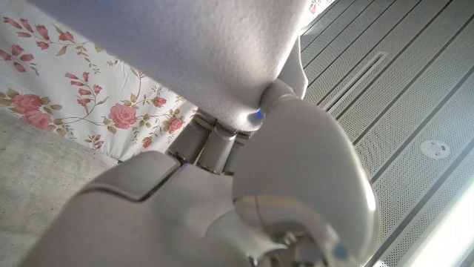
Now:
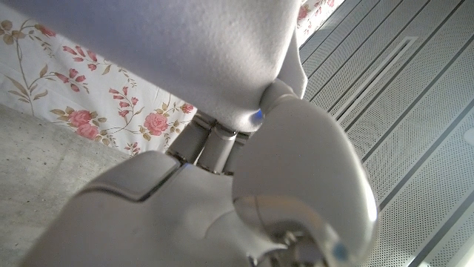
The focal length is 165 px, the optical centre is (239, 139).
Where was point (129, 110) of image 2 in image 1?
[91, 99]
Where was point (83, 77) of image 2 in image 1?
[30, 56]
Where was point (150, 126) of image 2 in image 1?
[116, 118]
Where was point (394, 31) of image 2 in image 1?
[370, 44]
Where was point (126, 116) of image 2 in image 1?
[86, 105]
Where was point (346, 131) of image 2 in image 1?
hidden
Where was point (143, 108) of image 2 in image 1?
[107, 98]
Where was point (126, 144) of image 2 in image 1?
[86, 137]
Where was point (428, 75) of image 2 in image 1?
[395, 89]
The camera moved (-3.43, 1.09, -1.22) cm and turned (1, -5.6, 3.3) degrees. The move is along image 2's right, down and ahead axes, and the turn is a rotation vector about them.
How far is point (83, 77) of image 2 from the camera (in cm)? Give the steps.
Same point in image 1: (30, 56)
Lens distortion: small, but non-square pixels can throw off triangulation
Estimated depth: about 45.6 cm
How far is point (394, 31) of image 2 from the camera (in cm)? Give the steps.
Same point in image 1: (370, 44)
Lens distortion: small, but non-square pixels can throw off triangulation
Estimated depth: about 136.9 cm
